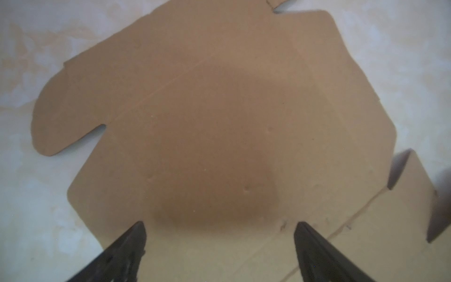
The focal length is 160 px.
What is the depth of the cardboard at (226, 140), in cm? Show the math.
Actual size ≈ 24.7 cm
Edge pixels: (85, 223), (356, 64)
Size in pixels = √((356 - 85)² + (223 - 64)²) = 314 px
Distance = focal length × actual size / size in pixels = 160 × 24.7 / 314 = 12.6 cm
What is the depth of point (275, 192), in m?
0.121
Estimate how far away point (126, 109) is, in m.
0.114
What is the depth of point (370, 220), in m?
0.130
